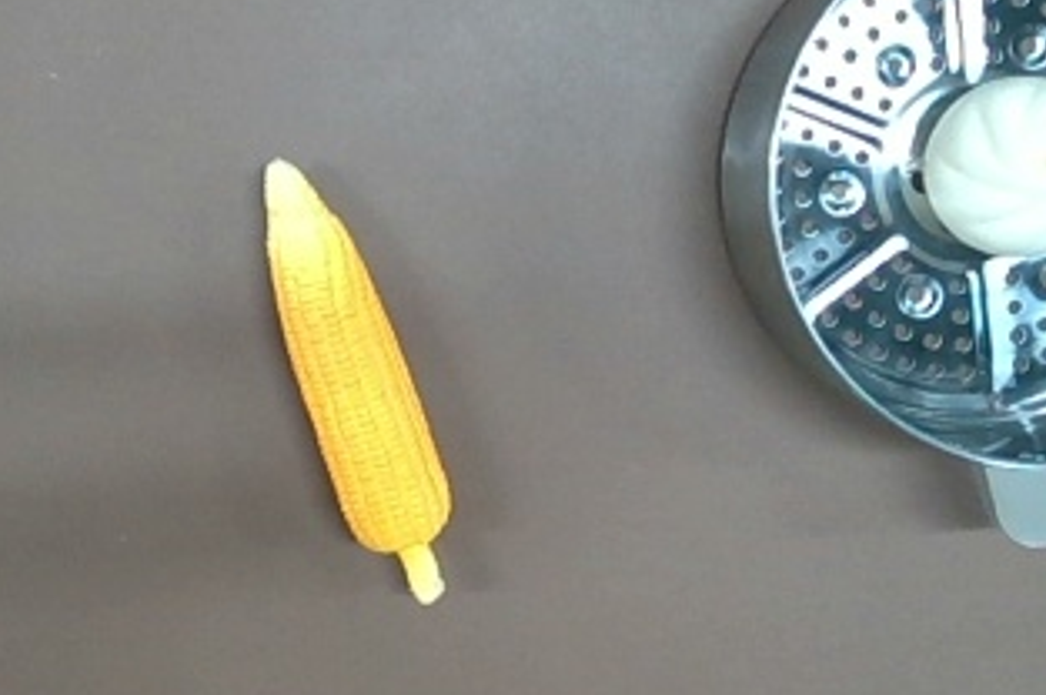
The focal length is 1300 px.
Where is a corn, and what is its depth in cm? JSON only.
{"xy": [365, 415], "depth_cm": 56.8}
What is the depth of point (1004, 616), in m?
0.61
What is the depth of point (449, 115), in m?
0.59
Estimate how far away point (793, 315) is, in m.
0.52
